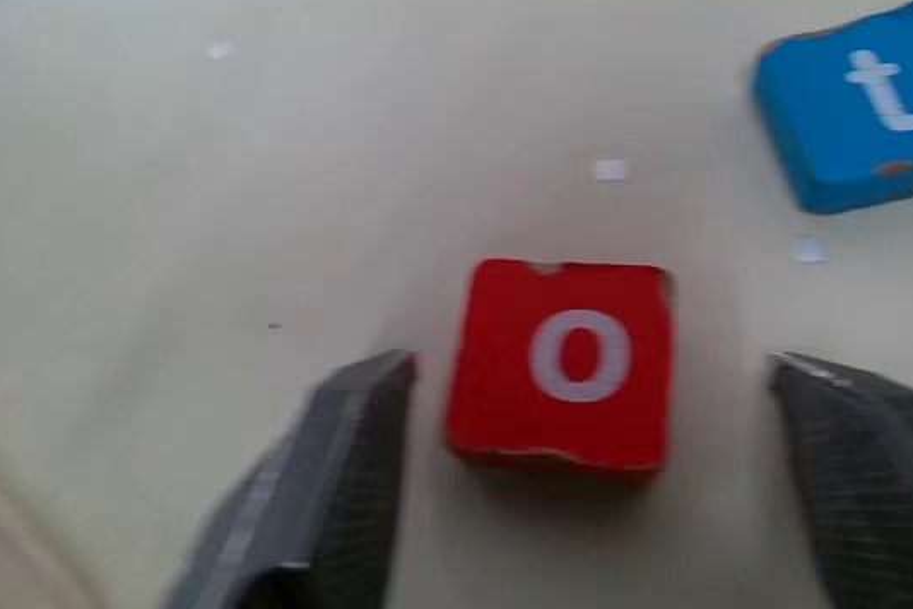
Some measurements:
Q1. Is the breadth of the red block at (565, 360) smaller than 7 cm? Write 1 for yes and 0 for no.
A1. 1

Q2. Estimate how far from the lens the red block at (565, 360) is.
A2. About 9.4 cm

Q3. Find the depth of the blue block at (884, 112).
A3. About 10.6 cm

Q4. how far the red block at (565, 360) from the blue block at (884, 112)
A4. About 6.6 cm

